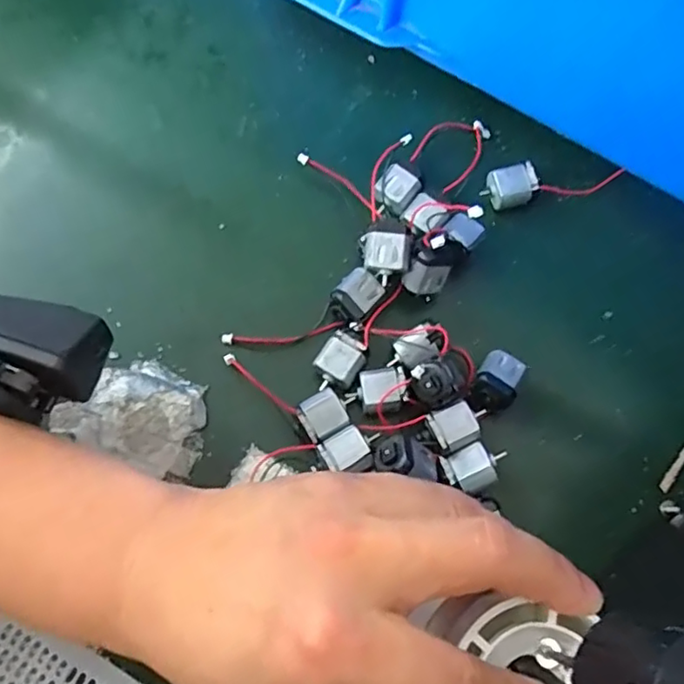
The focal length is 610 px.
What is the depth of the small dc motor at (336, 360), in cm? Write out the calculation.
Edge pixels: (355, 338), (327, 381)
Actual span ≈ 2.3 cm
Span in pixels = sqrt((355 - 327)^2 + (381 - 338)^2) = 51 px
Depth = focal length * actual span / span in pixels = 610 * 2.3 / 51 = 27.5 cm
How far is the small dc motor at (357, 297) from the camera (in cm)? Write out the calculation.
Edge pixels: (374, 275), (337, 316)
Actual span ≈ 2.5 cm
Span in pixels = sqrt((374 - 337)^2 + (316 - 275)^2) = 55 px
Depth = focal length * actual span / span in pixels = 610 * 2.5 / 55 = 27.7 cm
